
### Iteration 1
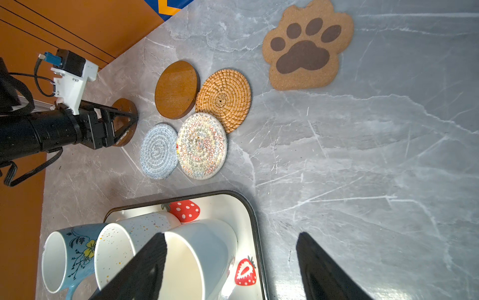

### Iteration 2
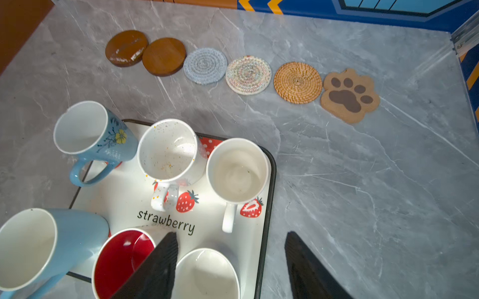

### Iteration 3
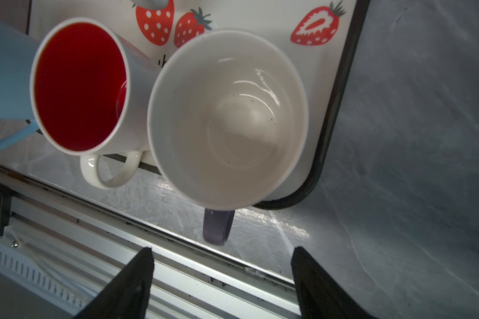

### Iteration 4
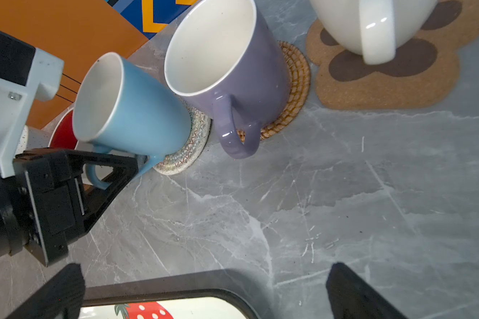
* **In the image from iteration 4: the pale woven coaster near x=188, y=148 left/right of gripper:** Left.
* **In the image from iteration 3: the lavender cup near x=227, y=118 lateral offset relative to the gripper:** 0.5 centimeters right.
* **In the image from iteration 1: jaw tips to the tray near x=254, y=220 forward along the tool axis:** 9.6 centimeters.
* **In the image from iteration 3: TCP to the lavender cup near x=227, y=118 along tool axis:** 11.5 centimeters.
